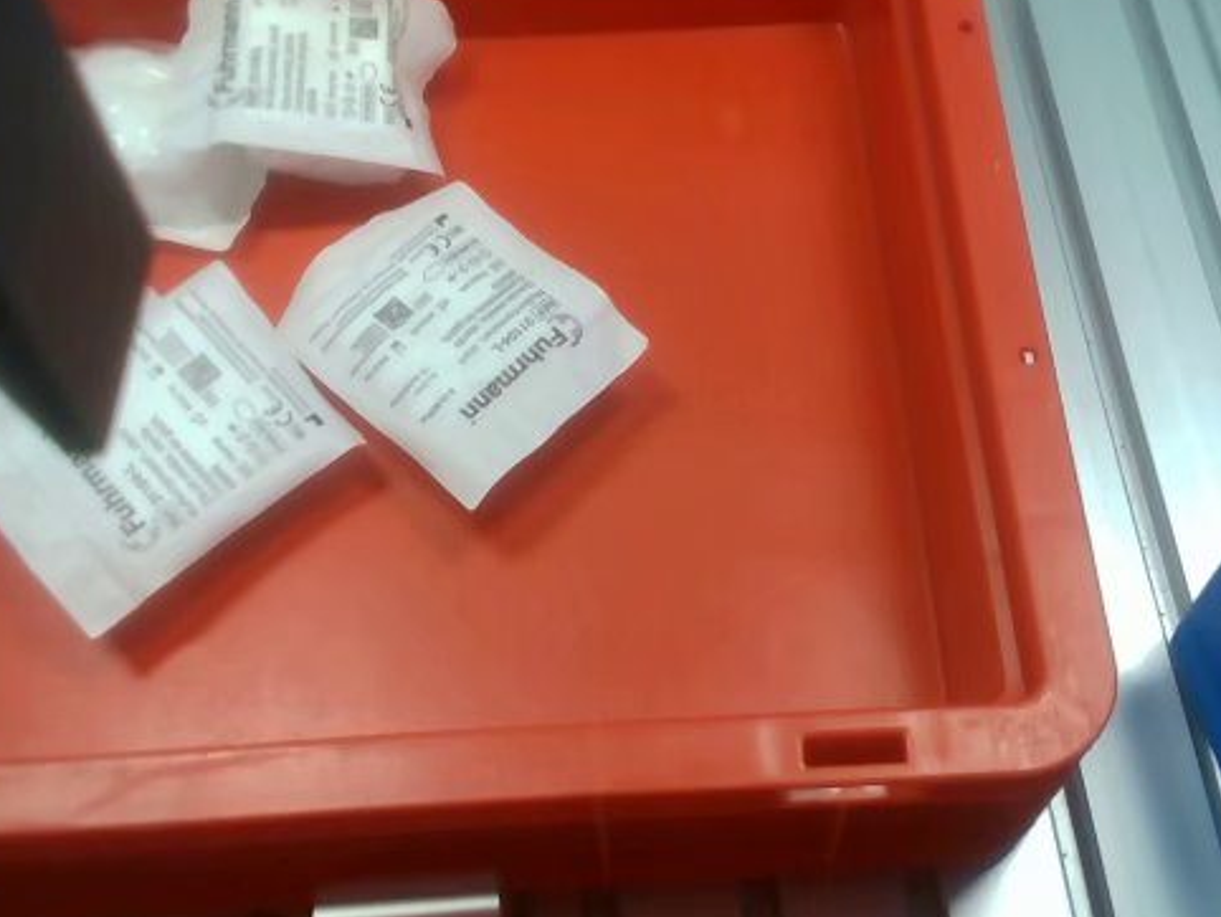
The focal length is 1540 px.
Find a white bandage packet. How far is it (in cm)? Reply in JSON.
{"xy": [436, 322], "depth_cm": 41.8}
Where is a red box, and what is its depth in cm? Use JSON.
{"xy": [776, 626], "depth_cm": 41.1}
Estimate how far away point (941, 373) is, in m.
0.392
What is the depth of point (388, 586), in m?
0.413
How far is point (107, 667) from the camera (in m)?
0.401
